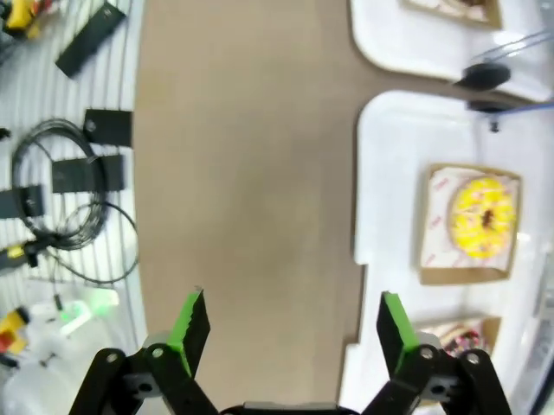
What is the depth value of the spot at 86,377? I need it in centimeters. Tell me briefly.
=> The range from the camera to the spot at 86,377 is 8.1 cm.
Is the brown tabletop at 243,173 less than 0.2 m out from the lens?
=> no
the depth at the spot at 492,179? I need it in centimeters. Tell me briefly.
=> In camera coordinates, the spot at 492,179 has a depth of 30.1 cm.
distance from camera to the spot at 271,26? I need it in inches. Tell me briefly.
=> In camera coordinates, the spot at 271,26 has a depth of 12.0 in.
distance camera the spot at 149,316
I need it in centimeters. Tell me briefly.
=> Along the camera's viewing axis, the spot at 149,316 is 34.6 cm out.
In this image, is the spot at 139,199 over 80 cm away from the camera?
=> no
